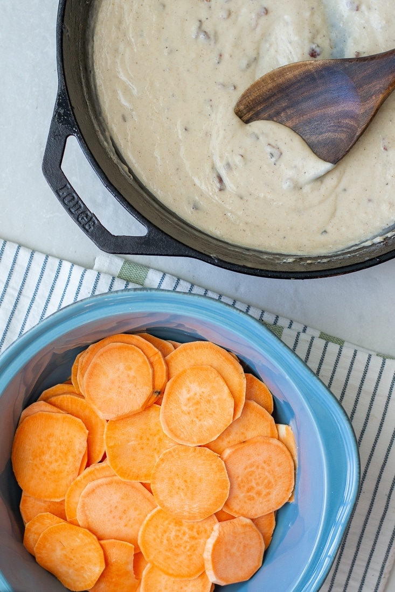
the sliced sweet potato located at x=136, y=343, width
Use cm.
5.8 cm
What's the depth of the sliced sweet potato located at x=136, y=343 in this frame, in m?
0.567 m
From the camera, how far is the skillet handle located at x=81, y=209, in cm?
52.8 cm
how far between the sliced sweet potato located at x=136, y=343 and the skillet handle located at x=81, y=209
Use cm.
10.4 cm
